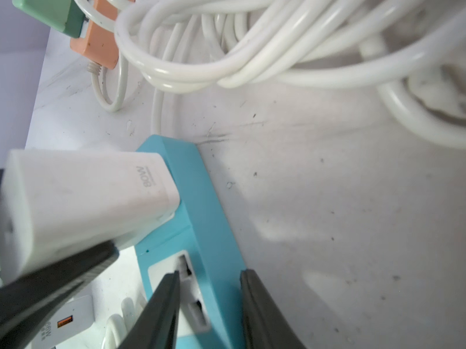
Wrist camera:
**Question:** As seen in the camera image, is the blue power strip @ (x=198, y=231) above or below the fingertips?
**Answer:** above

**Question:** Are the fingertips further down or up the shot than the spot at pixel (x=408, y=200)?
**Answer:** down

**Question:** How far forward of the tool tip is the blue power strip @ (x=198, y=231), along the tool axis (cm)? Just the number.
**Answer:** 1.1

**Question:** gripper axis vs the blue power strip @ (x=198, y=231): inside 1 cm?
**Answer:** no

